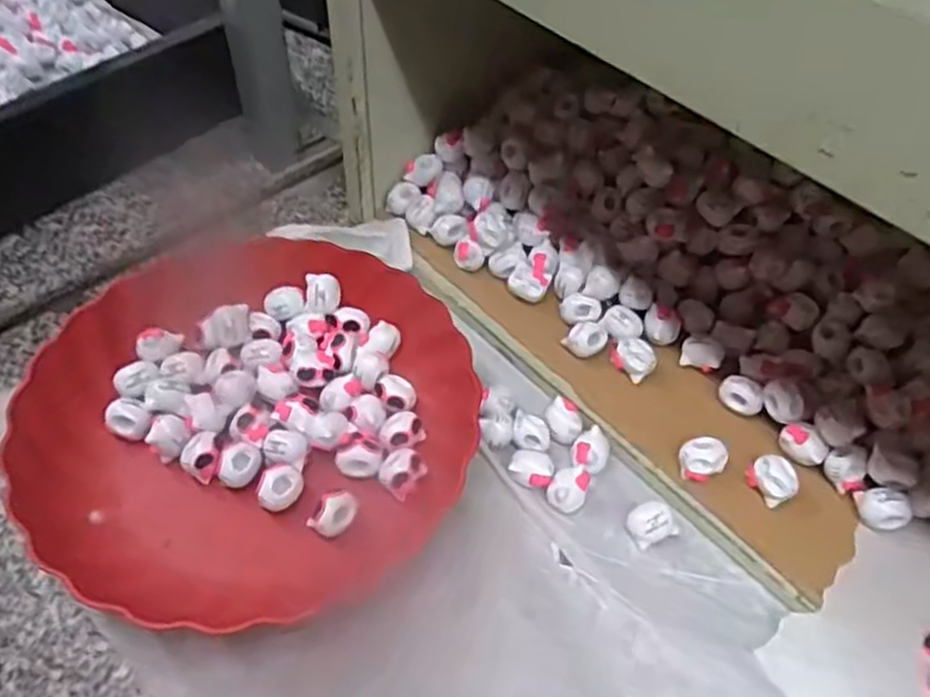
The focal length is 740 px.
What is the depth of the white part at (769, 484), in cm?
41.0
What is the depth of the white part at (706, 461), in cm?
41.8
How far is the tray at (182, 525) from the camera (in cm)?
42.5
